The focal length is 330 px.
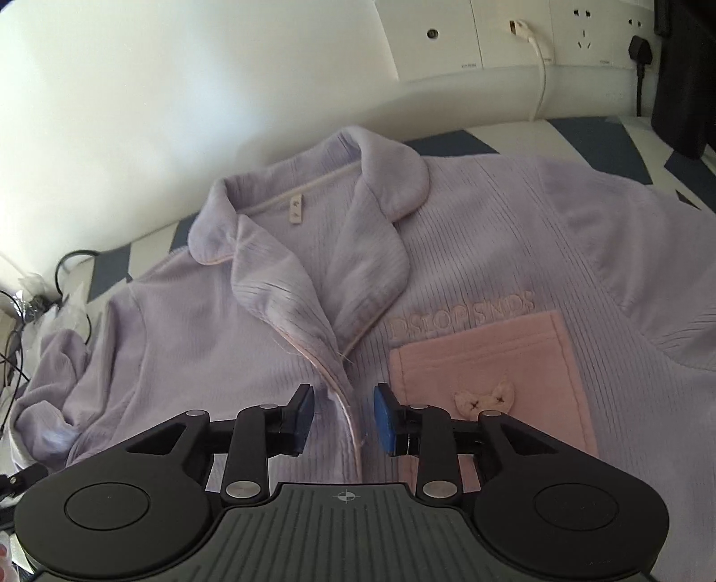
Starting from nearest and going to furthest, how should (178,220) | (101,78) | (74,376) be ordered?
1. (101,78)
2. (74,376)
3. (178,220)

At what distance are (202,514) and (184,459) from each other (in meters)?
0.020

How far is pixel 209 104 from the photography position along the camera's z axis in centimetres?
27.4

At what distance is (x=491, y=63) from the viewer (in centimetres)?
23.8

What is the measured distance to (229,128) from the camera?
301 millimetres

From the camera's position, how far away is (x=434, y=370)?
18.0cm

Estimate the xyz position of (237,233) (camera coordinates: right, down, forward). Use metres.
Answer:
(-0.085, -0.061, 0.258)

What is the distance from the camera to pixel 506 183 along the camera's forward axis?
228 mm

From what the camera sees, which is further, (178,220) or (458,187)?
(178,220)

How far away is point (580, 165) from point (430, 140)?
153mm

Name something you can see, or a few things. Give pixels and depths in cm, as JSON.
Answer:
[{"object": "pink chest pocket", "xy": [492, 367], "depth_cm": 16.9}]

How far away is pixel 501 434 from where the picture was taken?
0.073 metres

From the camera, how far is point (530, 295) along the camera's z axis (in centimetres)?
18.2

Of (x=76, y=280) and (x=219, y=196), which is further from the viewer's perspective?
(x=76, y=280)

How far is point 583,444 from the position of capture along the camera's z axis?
0.128 m

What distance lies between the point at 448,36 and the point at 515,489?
0.339 m

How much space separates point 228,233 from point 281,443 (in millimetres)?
214

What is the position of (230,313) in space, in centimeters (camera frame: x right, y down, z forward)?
(-8.5, 0.3, 24.6)
